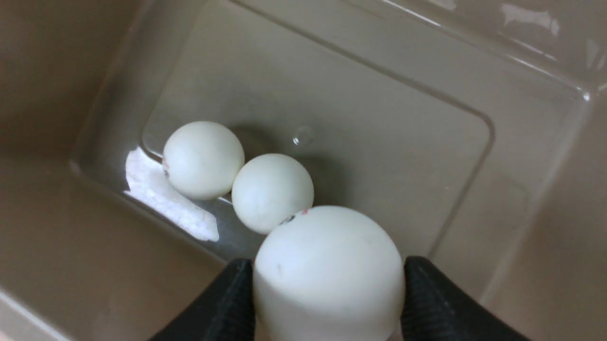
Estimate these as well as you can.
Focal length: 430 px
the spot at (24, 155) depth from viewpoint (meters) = 0.235
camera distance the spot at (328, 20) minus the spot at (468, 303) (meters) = 0.139
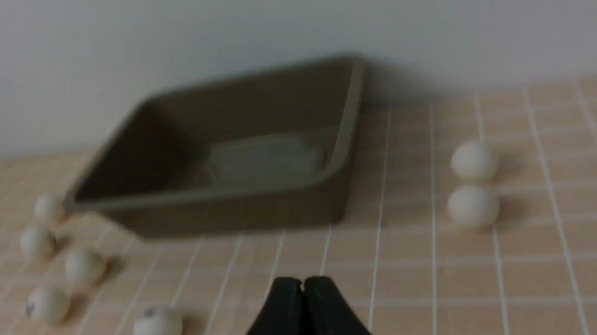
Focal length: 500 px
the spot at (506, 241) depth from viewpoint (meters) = 0.406
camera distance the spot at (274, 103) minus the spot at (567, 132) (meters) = 0.135
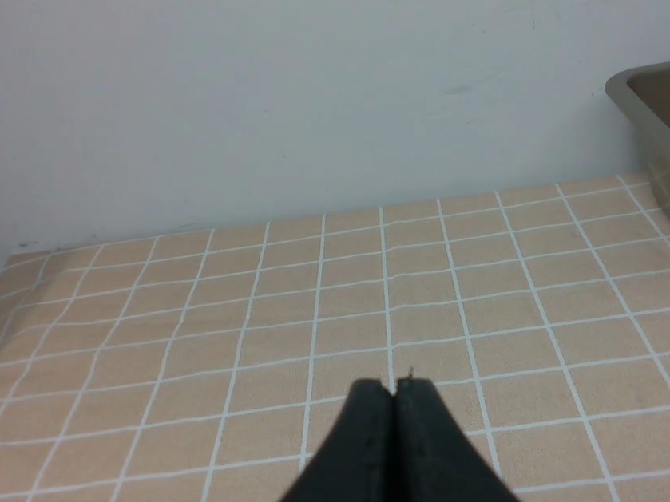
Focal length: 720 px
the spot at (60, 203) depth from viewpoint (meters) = 0.622
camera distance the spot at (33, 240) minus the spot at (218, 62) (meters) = 0.087
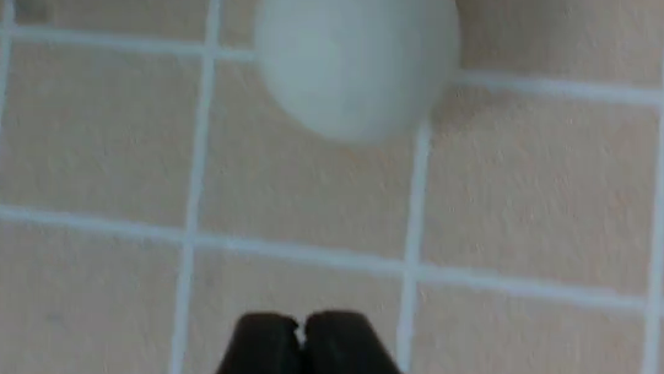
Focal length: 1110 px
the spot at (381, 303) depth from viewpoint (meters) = 0.235
